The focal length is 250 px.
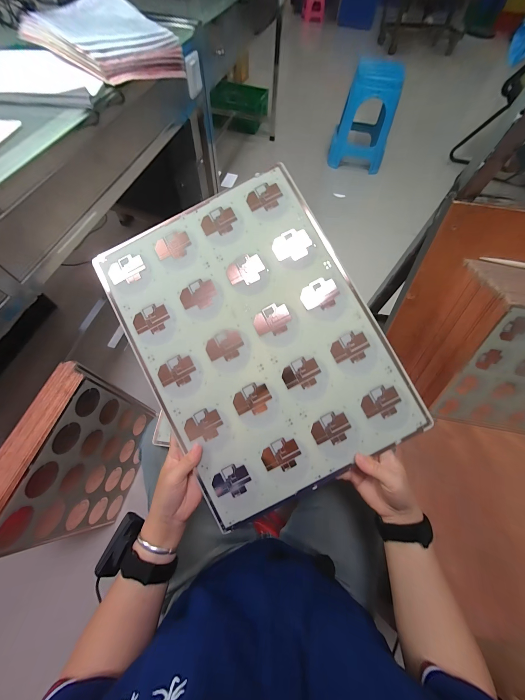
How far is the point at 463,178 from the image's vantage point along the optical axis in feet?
1.591

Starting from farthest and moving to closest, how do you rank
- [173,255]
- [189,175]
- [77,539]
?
[189,175], [77,539], [173,255]

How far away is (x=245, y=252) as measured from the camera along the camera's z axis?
37.4cm

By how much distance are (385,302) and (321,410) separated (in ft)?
2.043

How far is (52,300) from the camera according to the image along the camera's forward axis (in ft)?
3.402

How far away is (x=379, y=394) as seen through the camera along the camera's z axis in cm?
34.8

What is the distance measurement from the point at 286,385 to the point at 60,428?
0.474 meters

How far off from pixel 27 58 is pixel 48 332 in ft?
2.931

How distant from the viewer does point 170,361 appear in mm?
363

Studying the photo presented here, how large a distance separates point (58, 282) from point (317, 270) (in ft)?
3.773

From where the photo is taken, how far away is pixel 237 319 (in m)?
0.365

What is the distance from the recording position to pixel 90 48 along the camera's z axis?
477 millimetres

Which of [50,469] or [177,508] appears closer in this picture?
[177,508]

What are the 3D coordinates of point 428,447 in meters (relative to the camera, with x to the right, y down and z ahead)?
(0.399, 0.233, 0.593)

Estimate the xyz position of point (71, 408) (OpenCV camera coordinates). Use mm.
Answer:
(-397, 122, 513)

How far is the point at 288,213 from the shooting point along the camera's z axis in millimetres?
374

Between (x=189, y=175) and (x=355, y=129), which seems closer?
(x=189, y=175)

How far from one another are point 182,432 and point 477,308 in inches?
25.11

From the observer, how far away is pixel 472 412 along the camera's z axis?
24.65 inches

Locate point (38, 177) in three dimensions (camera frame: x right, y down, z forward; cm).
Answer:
(-38.0, -29.2, 41.9)

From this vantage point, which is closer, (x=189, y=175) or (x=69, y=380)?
(x=69, y=380)

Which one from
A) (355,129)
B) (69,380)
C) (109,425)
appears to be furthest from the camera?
(355,129)

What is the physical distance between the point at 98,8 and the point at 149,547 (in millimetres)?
1159
